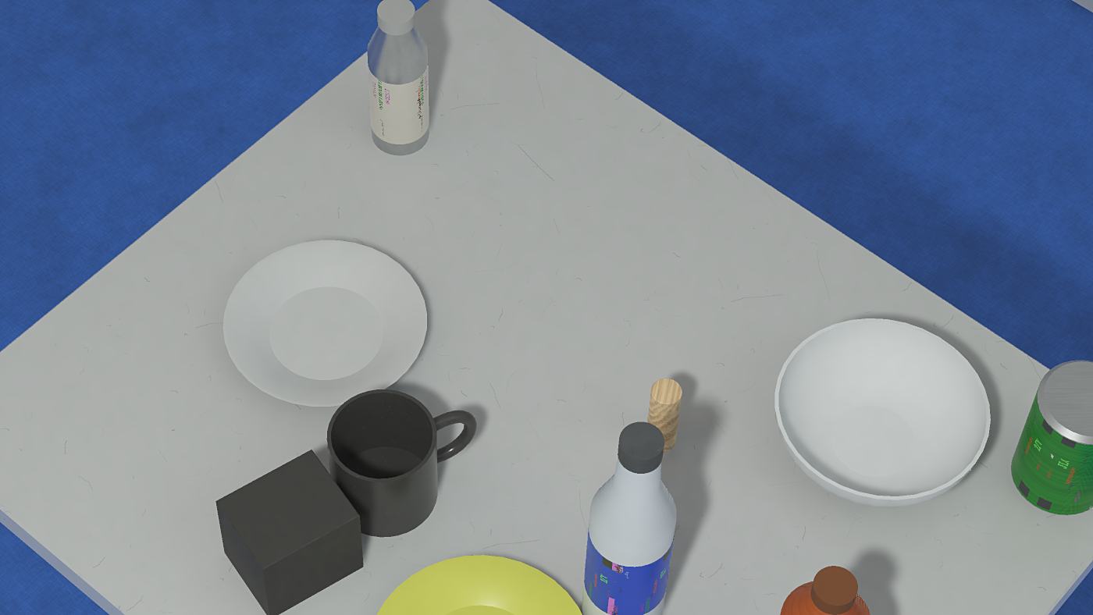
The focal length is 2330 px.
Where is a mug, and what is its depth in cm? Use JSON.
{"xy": [391, 449], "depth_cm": 179.0}
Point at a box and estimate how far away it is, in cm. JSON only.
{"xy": [290, 533], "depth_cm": 166.2}
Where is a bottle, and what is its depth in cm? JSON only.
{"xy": [631, 531], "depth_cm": 158.2}
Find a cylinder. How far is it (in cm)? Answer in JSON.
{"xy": [665, 409], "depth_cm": 174.9}
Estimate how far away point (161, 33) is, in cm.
307.3
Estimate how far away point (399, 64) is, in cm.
187.3
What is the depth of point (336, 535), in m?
1.67
